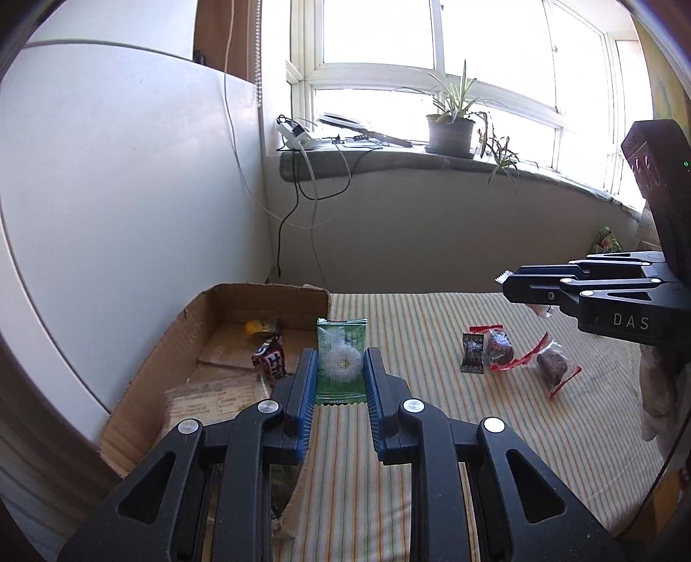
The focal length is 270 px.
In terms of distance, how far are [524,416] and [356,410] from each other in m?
0.184

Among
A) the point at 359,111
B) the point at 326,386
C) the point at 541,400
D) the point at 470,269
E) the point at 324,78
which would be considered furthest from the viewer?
the point at 359,111

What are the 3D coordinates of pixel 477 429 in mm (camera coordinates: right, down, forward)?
(43, 45, 67)

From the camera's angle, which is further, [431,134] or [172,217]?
[431,134]

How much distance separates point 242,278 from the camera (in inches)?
20.95

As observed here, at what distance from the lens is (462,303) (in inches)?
15.05

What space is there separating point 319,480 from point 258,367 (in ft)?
0.369

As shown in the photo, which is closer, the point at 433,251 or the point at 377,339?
the point at 377,339

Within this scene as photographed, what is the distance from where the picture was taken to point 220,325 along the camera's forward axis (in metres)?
0.338

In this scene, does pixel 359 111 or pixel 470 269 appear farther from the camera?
pixel 359 111

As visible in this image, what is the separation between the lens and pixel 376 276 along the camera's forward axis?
2.424 ft

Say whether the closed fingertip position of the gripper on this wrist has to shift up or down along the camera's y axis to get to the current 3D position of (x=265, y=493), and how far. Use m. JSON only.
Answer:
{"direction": "down", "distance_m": 0.018}

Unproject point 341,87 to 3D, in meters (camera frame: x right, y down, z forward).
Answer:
(0.005, -1.018, 1.074)

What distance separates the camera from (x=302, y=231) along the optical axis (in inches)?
26.55

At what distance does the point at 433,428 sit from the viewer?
0.222 ft

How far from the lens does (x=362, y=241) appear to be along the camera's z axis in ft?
2.265

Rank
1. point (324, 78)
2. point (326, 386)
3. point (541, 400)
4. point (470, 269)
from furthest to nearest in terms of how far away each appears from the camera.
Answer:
point (324, 78) → point (470, 269) → point (541, 400) → point (326, 386)

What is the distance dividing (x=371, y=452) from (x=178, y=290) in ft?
0.982

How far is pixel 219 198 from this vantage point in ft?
1.347

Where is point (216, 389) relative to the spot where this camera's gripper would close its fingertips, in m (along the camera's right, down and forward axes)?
(-0.107, 0.053, 0.071)

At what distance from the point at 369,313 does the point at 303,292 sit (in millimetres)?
103

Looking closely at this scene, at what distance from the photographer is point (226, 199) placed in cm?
43.7

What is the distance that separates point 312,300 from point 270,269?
0.442 m

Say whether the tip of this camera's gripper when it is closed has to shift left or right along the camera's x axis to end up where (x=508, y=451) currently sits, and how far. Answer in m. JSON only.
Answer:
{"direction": "right", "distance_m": 0.047}

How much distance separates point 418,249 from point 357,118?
895mm

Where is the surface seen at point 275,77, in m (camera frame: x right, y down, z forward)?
(-0.194, -0.629, 0.595)

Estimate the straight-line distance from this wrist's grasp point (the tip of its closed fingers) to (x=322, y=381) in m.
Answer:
0.021
